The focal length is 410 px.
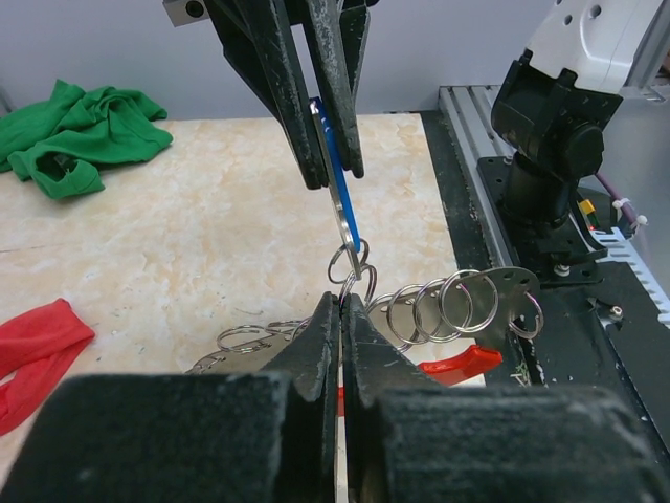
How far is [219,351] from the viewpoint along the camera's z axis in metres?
0.31

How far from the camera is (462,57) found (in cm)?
61.7

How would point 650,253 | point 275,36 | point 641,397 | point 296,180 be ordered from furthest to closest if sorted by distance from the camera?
1. point 296,180
2. point 650,253
3. point 641,397
4. point 275,36

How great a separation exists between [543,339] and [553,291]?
0.171 feet

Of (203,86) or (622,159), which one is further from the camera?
(203,86)

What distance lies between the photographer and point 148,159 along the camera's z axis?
0.53 meters

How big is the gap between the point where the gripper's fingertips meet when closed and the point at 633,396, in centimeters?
26.1

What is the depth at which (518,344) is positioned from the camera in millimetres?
337

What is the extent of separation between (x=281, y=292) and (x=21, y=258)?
10.95 inches

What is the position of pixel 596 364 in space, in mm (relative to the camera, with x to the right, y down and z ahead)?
(192, 84, 304)

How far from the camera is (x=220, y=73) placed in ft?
2.08

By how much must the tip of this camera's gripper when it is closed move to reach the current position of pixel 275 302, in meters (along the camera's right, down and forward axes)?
(-0.058, 0.025, 0.213)

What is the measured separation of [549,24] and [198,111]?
1.790ft

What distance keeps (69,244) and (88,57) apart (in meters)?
0.37

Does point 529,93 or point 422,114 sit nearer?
point 529,93

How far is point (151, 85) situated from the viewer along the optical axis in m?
0.65

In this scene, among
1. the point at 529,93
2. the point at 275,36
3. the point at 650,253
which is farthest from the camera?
the point at 650,253

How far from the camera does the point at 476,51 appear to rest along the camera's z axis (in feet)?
2.01

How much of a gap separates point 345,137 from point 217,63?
2.011 ft

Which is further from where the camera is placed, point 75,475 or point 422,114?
point 422,114

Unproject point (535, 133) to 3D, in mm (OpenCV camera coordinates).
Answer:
(155, -94, 323)

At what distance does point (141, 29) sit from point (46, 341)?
1.598 ft

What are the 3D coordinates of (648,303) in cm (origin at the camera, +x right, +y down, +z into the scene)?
(25.6, 4.2, 33.6)

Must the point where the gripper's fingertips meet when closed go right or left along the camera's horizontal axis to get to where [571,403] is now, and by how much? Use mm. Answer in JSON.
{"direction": "right", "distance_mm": 18}

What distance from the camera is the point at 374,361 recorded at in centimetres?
8.6

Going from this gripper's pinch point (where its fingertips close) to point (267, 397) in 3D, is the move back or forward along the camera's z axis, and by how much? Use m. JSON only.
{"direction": "back", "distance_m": 0.115}

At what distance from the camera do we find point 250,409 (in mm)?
33
